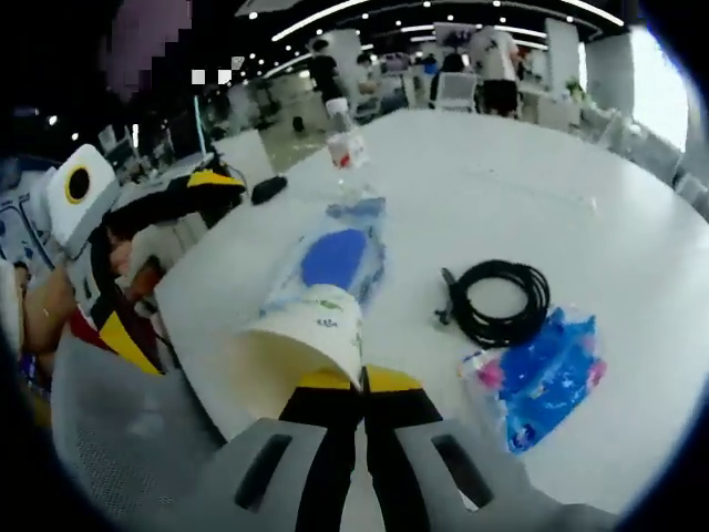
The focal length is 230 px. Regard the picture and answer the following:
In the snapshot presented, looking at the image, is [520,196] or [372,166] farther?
[372,166]

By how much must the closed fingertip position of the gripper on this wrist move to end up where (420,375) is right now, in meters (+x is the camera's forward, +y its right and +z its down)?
(0.056, 0.042, 0.044)

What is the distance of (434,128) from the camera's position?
2.084 ft

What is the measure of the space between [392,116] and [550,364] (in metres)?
0.970

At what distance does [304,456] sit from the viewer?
4.4 centimetres

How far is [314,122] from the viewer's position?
4007 millimetres

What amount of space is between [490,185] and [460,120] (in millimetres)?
510

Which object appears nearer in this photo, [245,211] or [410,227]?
[410,227]

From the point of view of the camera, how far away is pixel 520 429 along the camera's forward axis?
0.115m

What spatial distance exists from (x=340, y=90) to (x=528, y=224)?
116.04 inches

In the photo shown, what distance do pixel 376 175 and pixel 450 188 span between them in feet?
0.513

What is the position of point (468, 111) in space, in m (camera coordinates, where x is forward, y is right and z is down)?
(1.881, 1.122, -1.551)

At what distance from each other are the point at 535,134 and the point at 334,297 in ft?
2.762

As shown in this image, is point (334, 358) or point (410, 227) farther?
point (410, 227)

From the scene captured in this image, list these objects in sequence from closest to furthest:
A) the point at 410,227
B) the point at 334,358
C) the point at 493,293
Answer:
the point at 334,358
the point at 493,293
the point at 410,227

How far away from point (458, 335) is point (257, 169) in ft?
6.739

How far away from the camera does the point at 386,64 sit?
2.446m

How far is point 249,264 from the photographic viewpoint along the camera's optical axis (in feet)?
1.132

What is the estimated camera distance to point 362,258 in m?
0.291

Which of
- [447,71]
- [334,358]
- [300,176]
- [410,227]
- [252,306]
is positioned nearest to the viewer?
[334,358]

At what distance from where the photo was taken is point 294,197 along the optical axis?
1.525 feet

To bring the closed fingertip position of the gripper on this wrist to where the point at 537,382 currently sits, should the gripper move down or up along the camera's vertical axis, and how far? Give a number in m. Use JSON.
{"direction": "down", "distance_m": 0.042}

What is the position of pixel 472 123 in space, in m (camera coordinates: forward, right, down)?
(0.637, 0.387, -0.471)

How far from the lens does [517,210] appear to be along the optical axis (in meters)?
0.300

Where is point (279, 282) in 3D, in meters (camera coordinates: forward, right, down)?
(0.281, -0.099, 0.026)

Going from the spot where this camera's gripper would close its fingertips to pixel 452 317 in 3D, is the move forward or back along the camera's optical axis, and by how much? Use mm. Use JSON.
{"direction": "forward", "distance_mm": 87}

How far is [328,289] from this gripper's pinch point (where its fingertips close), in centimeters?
5.3
